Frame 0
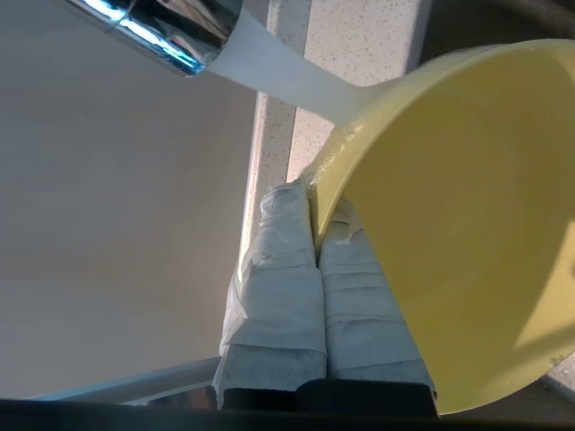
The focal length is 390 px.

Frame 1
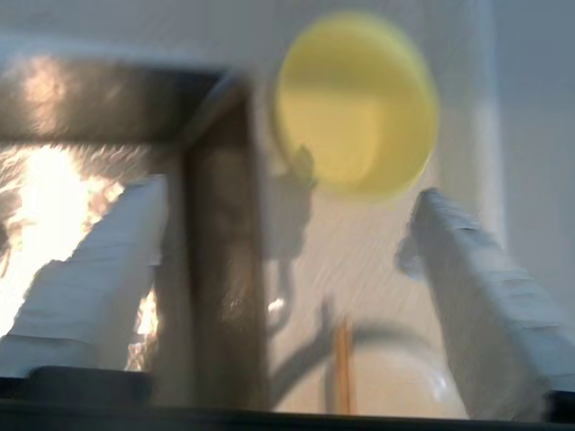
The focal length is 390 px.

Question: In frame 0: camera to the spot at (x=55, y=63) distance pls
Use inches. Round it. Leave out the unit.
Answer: 14

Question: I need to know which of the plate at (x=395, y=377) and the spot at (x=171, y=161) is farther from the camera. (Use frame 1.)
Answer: spot at (x=171, y=161)

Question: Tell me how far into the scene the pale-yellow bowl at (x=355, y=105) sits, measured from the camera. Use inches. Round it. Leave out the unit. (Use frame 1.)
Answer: 12

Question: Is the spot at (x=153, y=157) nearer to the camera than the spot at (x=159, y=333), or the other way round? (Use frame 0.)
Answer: spot at (x=153, y=157)

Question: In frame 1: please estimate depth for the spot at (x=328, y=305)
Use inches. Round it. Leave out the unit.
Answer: 11

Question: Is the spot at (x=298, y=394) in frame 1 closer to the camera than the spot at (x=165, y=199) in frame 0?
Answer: yes

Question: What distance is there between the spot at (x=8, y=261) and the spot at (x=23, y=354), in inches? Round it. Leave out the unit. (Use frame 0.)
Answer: 5

